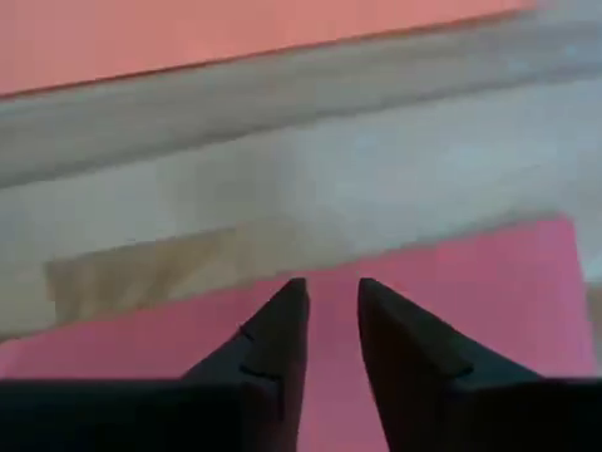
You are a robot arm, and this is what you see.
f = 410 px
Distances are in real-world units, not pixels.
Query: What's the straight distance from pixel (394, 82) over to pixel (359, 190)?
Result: Around 37 millimetres.
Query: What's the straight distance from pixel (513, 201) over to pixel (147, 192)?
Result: Around 125 millimetres.
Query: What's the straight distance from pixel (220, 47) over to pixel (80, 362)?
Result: Around 105 millimetres.
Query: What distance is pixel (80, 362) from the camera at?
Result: Around 124 millimetres.
